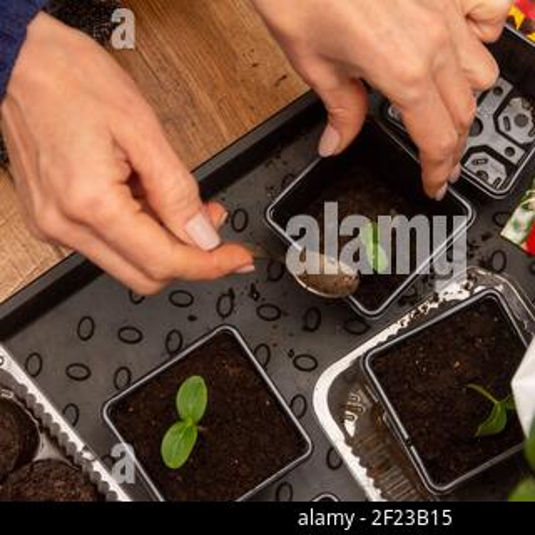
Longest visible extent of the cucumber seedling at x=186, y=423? 47mm
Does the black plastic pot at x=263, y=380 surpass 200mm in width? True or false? False
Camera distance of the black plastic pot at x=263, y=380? 614mm
